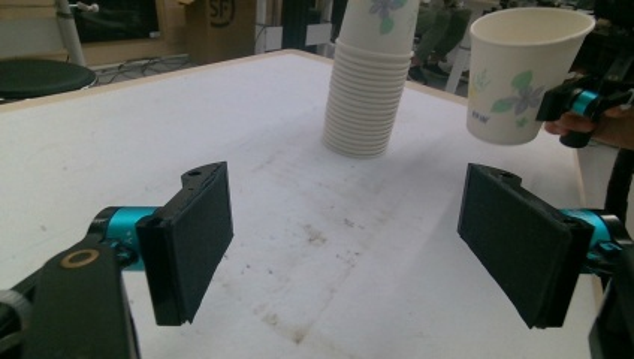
Please tell me the depth of the held cup seen at (519, 74) as seen from the camera. Give it in cm. Format: JSON
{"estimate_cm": 21}

Guess how far the spot at pixel (237, 244) is from the lens. Give it in cm. Format: JSON
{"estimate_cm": 21}

The spot at pixel (237, 244) to the held cup seen at (519, 74), how far (cm)? Format: JSON
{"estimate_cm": 22}

So how far away from us is the spot at pixel (573, 220) in this picture (cm)? Format: JSON
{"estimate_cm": 7}

I want the one farther from the camera, the spot at pixel (440, 86) or the spot at pixel (171, 298). Format: JSON
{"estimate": "spot at pixel (440, 86)"}

Relative to the camera, is the spot at pixel (223, 243) farther off than the spot at pixel (444, 308)? Format: JSON
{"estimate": false}

What's the z-distance of the spot at pixel (248, 305) from the camera (cm)? Format: JSON
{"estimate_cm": 18}

